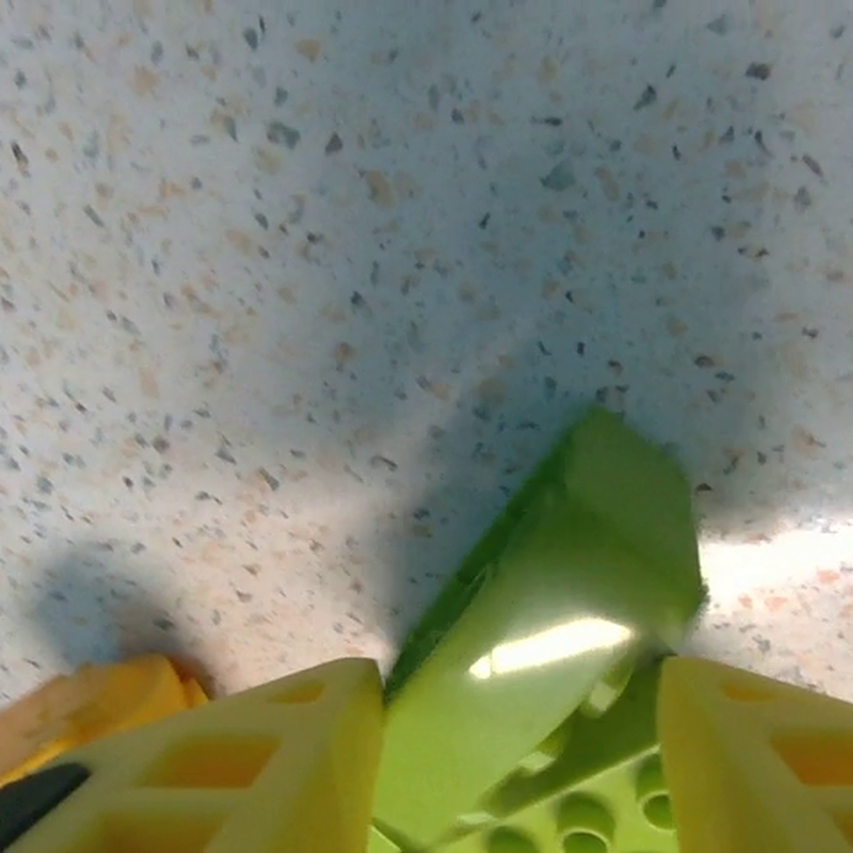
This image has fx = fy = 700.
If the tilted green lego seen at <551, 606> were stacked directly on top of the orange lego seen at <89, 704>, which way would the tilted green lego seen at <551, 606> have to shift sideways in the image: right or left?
left
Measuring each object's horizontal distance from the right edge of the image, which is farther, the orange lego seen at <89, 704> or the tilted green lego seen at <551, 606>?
the orange lego
